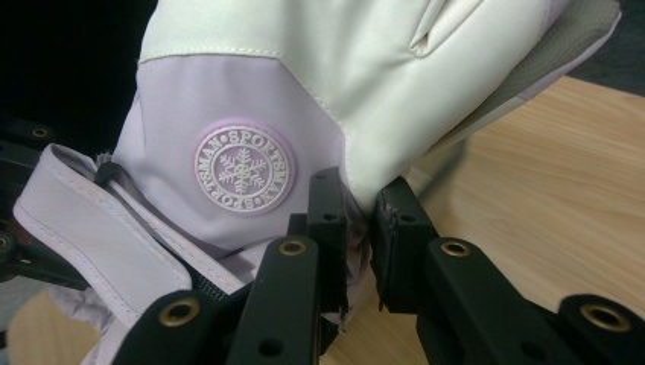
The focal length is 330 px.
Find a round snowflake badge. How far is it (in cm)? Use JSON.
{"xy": [242, 169], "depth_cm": 9.4}
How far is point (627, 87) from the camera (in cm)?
108.4
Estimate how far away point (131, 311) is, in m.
0.093
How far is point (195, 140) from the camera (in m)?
0.092
